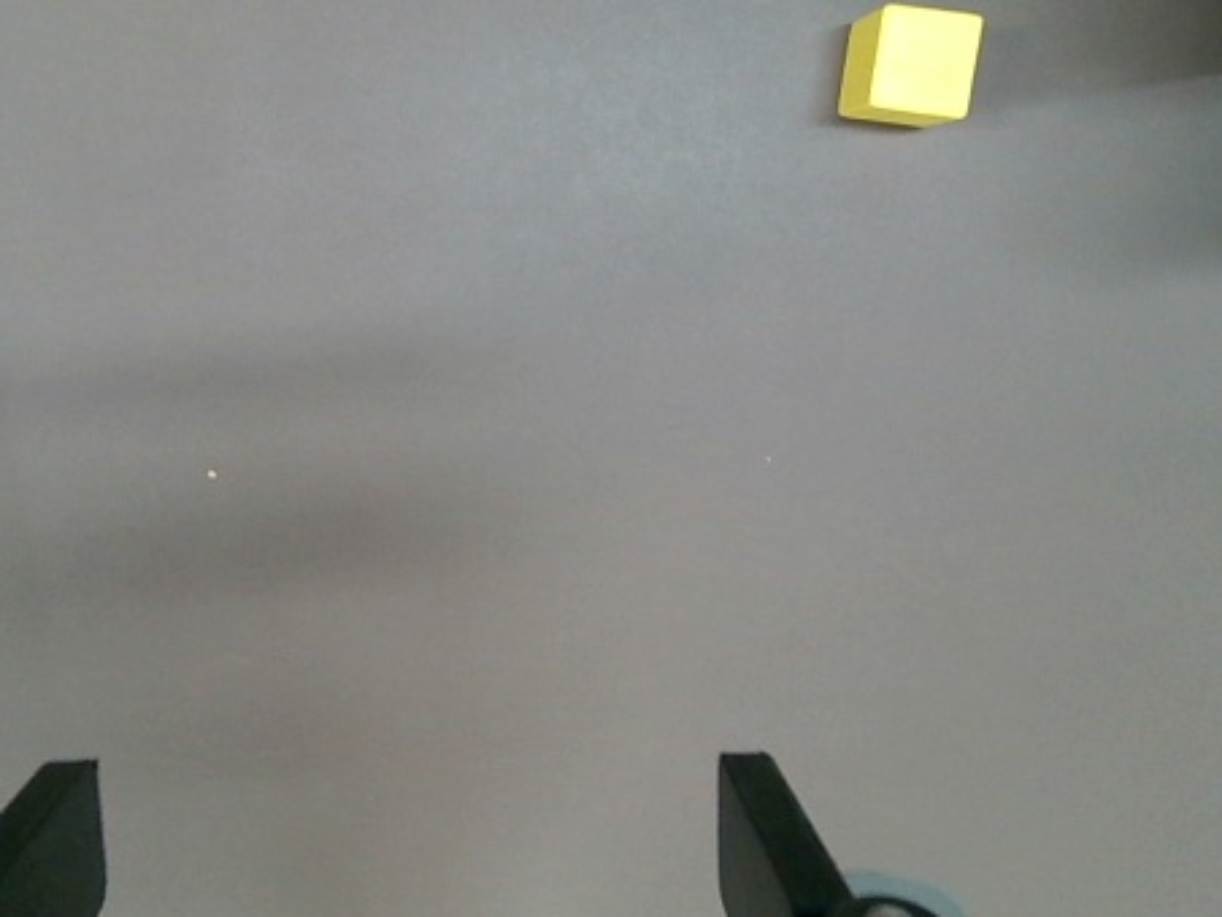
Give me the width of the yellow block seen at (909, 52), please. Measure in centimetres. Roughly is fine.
6 cm
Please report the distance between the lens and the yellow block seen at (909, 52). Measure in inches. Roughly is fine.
20 in
